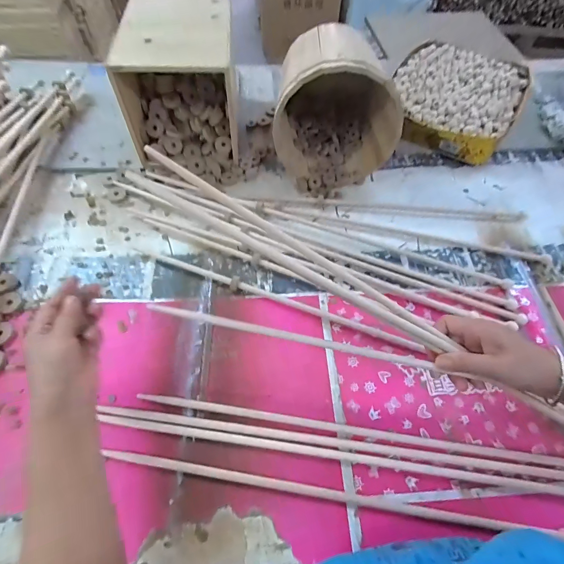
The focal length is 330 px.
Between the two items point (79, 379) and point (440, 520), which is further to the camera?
point (440, 520)

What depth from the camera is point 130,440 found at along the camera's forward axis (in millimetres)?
423

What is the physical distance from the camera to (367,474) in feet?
1.400

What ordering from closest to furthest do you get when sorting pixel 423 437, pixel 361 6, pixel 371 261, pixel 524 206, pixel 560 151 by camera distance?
1. pixel 423 437
2. pixel 371 261
3. pixel 524 206
4. pixel 560 151
5. pixel 361 6

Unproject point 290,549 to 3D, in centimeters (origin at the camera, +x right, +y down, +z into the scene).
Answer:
(0.9, 31.0, 38.5)

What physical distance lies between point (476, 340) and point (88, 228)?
2.116 ft

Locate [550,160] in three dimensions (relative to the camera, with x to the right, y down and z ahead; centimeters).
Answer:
(59.5, -26.9, 73.8)

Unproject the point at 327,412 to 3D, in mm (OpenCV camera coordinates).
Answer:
(64, 183, 466)

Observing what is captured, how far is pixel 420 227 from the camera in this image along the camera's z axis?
25.47 inches

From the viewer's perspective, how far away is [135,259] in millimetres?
586

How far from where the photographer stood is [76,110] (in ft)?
2.447

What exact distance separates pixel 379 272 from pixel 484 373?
0.253 metres

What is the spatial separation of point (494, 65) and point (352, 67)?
0.556 metres

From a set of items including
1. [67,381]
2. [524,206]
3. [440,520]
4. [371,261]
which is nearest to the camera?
[67,381]

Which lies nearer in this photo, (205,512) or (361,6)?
(205,512)

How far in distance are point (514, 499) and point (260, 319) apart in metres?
0.403

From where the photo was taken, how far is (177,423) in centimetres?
44.7

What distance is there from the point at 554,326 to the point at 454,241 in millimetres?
207

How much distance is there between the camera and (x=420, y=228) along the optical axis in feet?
2.117

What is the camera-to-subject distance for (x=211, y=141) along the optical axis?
678 mm

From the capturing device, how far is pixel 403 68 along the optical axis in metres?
0.805

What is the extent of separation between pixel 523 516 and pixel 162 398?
48.3 centimetres

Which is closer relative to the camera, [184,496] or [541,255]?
[184,496]
